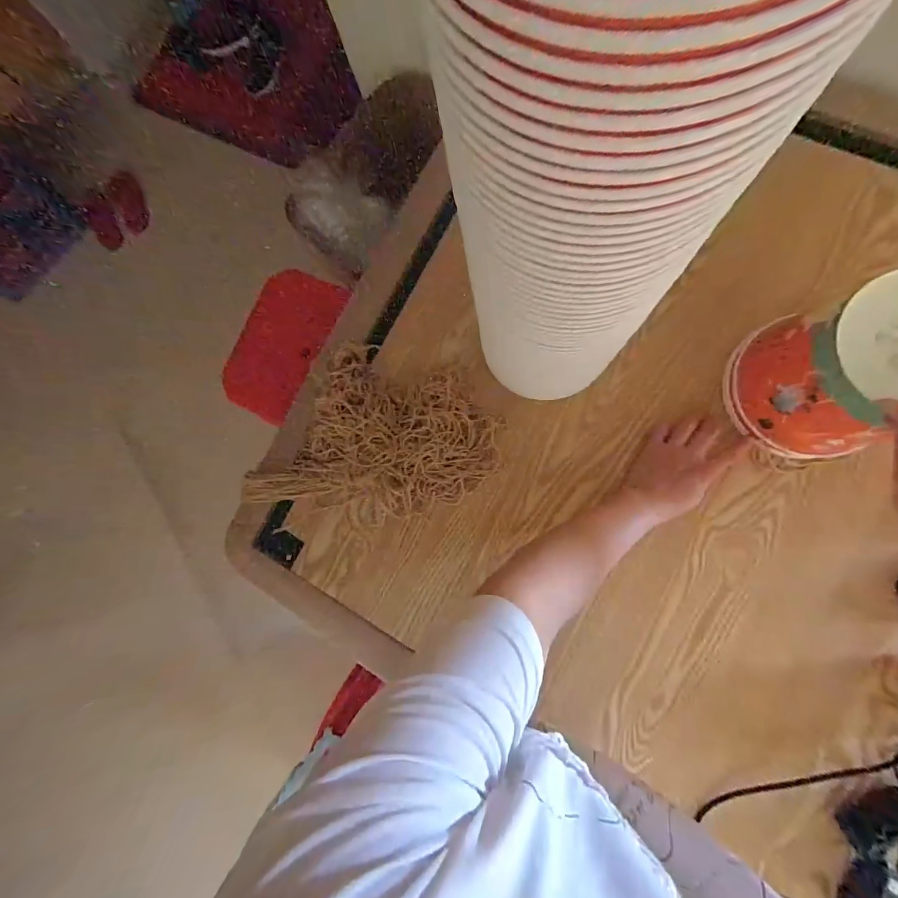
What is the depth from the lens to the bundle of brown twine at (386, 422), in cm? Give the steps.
Opposite edges: (246, 476), (487, 476)
True size parallel to the image plane ≈ 31.1 cm
Apparent size = 487 - 246 = 241 px
Focal length ≈ 410 px
Depth = focal length · true size / apparent size = 410 · 31.1 / 241 = 52.9 cm
